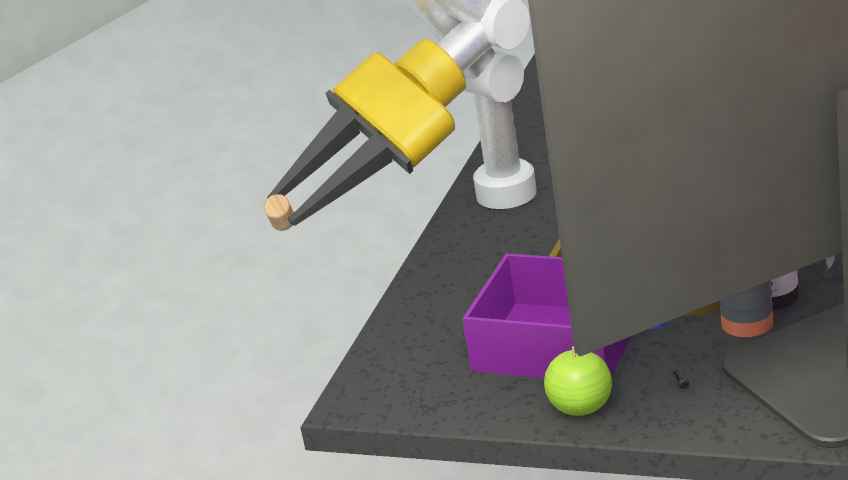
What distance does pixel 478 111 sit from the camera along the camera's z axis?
5.922ft

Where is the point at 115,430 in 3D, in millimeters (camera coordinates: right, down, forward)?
(-606, 374, 3254)

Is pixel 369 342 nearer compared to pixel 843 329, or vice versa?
pixel 843 329

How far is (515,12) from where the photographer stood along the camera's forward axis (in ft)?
5.57

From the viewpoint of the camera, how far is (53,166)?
440.4cm

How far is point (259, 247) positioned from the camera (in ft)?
12.55

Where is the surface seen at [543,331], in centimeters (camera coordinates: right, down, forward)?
(10.9, 8.4, 151.6)

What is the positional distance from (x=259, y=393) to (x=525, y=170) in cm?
156.1

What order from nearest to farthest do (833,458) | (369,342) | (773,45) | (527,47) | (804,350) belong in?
(773,45) → (833,458) → (804,350) → (369,342) → (527,47)

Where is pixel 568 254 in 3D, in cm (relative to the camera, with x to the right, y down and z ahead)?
(11.2, 1.1, 128.5)

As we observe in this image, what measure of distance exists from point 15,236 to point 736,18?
10.089 feet

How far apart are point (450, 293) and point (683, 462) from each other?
1.217 ft

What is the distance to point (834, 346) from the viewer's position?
4.910 ft

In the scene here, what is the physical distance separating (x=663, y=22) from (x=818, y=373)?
1.308 feet

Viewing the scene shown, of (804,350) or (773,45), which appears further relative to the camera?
(804,350)

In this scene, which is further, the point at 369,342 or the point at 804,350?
the point at 369,342

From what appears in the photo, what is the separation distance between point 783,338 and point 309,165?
497 mm

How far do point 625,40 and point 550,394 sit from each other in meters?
0.37

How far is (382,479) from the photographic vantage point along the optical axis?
2980 mm

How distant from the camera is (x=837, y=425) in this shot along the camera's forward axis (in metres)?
1.40

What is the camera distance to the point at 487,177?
1.84m

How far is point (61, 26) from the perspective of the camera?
5.16 metres

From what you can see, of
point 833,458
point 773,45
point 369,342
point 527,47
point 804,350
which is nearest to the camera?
point 773,45
